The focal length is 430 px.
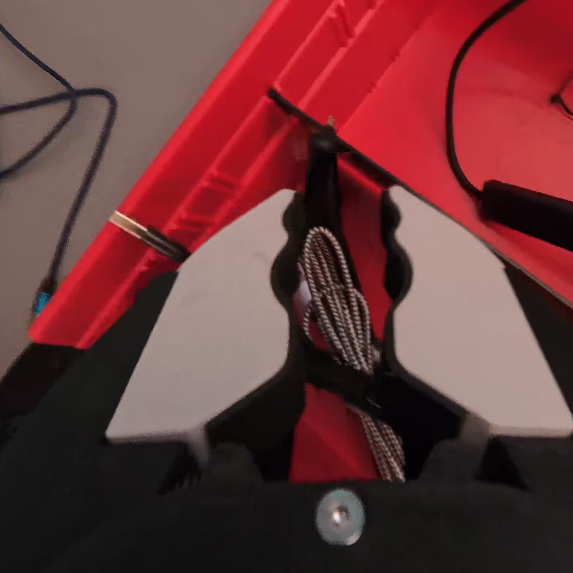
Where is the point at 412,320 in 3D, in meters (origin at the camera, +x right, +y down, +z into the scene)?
(0.025, 0.006, 0.081)

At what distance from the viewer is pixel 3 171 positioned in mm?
329

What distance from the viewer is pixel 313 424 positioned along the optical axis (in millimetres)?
255

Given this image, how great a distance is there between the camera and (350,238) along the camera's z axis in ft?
0.797

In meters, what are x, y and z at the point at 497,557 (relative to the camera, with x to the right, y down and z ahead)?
(0.024, 0.029, 0.049)

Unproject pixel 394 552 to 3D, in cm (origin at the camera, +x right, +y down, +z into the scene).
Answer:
(1.3, 2.9, 5.1)

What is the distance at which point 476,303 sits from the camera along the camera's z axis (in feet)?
0.270

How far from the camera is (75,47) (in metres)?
0.312

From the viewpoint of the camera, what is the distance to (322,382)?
19.0cm

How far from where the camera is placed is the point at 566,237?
16.5 cm

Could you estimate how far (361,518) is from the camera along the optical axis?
0.055m

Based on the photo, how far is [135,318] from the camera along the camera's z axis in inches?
3.56
